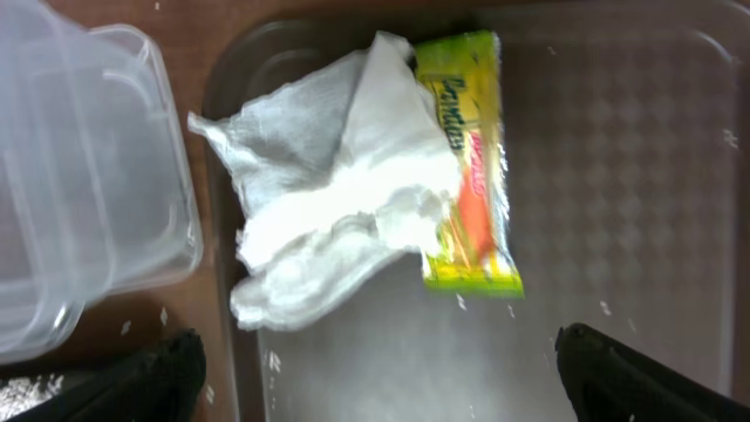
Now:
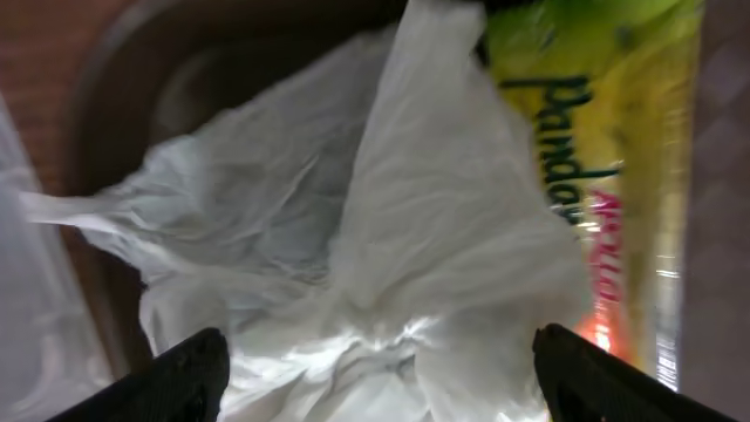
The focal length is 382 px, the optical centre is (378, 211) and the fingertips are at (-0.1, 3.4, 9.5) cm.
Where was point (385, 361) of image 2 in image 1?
[358, 219]
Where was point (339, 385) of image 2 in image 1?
[335, 235]
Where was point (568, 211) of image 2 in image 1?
[456, 141]
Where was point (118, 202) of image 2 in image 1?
[227, 129]
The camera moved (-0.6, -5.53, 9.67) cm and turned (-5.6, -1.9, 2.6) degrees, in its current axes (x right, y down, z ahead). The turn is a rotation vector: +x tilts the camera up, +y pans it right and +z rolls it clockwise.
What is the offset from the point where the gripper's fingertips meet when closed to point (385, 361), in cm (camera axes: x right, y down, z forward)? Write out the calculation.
Match in image 1: (358, 219)
Lens distortion: small
Without the rotation = (358, 219) rotated by (5.6, 1.9, -2.6) degrees = (370, 182)
Parallax in y = 182 - 361 = -179 px
Pixels from centre = 182 - 211 = -29 px
Depth = (focal length * move down - pixels from centre * move ahead) / parallax = (382 * (-5.53) - (-29) * 9.67) / (-179) = (-2112.46 - (-280.43)) / (-179) = -1832.03 / (-179) = 10.2 cm
Right of the camera = (x - centre x) * depth / focal length = (385 - 378) * 10.2 / 382 = 0.2 cm
Down from the camera = (y - centre y) * depth / focal length = (361 - 211) * 10.2 / 382 = 4.0 cm
From the fingertips = (right, down, depth) - fingertips = (0.2, 4.0, 10.2) - (-0.1, 3.4, 9.5) = (0.3, 0.6, 0.7) cm
If I closed now, would that point be between the fingertips? yes
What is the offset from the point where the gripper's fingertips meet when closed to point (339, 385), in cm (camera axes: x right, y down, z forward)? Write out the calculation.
Match in image 1: (335, 235)
Lens distortion: small
Without the rotation = (335, 235) rotated by (5.6, 1.9, -2.6) degrees = (348, 199)
Parallax in y = 199 - 385 = -186 px
Pixels from centre = 199 - 211 = -12 px
Depth = (focal length * move down - pixels from centre * move ahead) / parallax = (382 * (-5.53) - (-12) * 9.67) / (-186) = (-2112.46 - (-116.04)) / (-186) = -1996.42 / (-186) = 10.7 cm
Right of the camera = (x - centre x) * depth / focal length = (339 - 378) * 10.7 / 382 = -1.1 cm
Down from the camera = (y - centre y) * depth / focal length = (385 - 211) * 10.7 / 382 = 4.9 cm
From the fingertips = (right, down, depth) - fingertips = (-1.1, 4.9, 10.7) - (-0.1, 3.4, 9.5) = (-1.0, 1.5, 1.2) cm
If I closed now, would that point be between the fingertips? no
